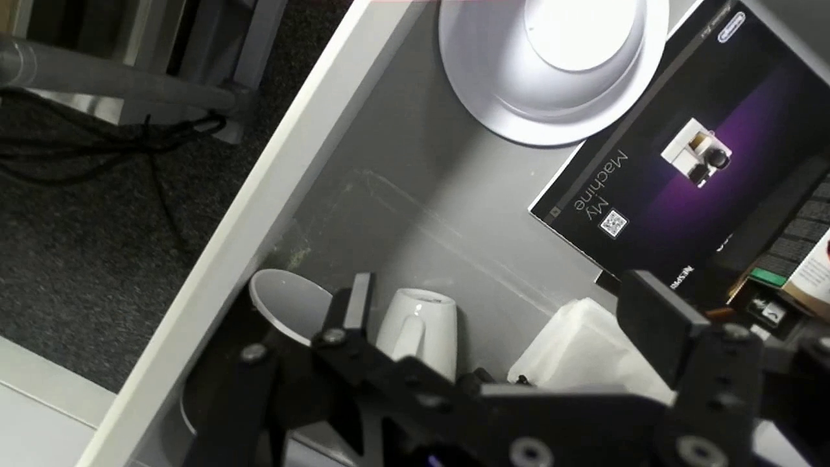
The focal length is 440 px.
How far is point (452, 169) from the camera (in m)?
0.34
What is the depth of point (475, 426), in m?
0.08
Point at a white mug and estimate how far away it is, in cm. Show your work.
Pixel: (419, 326)
Opposite edges: (385, 315), (456, 341)
Apparent span = √((456 - 385)² + (341 - 315)²) = 76 px
Real span ≈ 5.6 cm
Distance = focal length × real span / apparent span = 440 × 5.6 / 76 = 32.4 cm
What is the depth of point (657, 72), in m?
0.33
